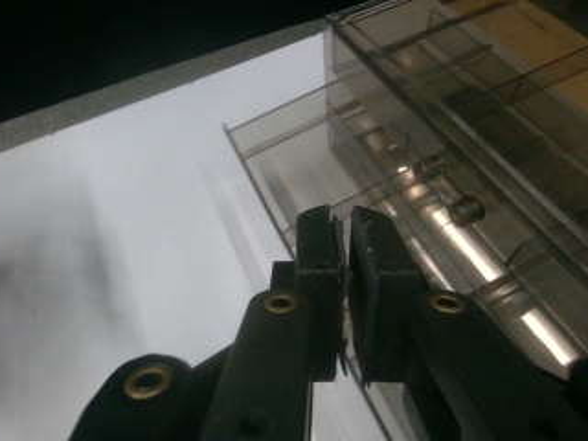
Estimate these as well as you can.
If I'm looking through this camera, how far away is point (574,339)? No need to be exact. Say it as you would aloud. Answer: fourteen centimetres
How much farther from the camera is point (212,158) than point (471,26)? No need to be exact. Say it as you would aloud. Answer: seven centimetres
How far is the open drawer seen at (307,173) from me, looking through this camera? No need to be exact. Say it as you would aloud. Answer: twenty-nine centimetres
